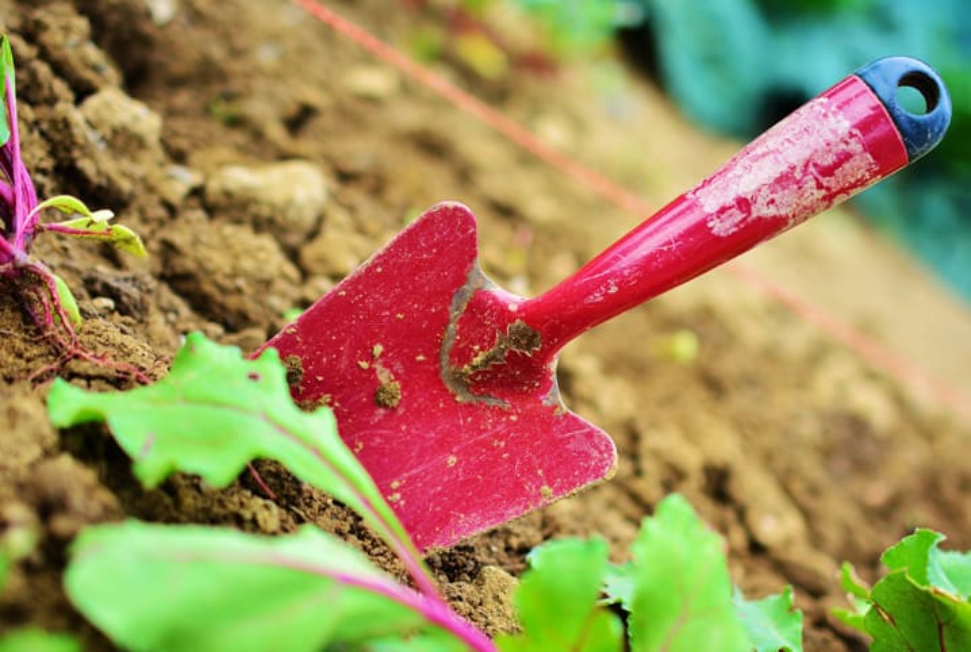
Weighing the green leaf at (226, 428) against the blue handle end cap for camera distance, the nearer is the green leaf.
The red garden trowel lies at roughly 43.0cm from the camera.
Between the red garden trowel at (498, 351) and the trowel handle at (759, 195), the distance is 9.7cm.
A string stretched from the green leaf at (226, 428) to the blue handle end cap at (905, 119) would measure 21.6cm.
